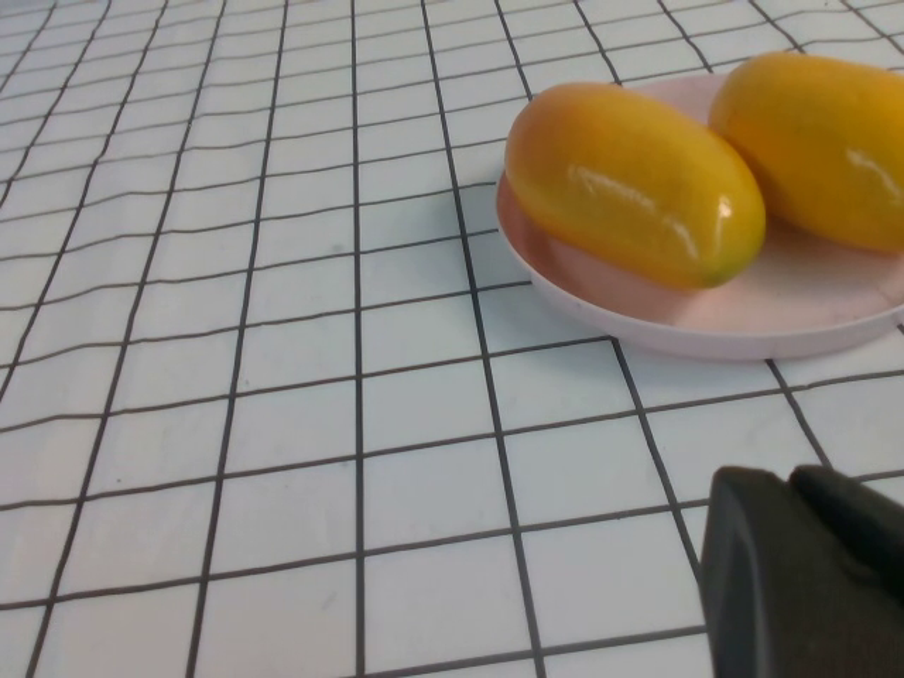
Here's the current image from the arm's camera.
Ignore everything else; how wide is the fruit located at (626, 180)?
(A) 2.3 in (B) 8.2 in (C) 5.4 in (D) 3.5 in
A
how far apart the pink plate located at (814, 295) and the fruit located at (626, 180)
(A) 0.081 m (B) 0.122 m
A
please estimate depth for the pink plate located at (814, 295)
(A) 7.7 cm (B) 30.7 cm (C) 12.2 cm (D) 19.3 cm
B
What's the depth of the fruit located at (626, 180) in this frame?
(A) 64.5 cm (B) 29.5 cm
B
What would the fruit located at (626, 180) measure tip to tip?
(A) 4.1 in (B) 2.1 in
A
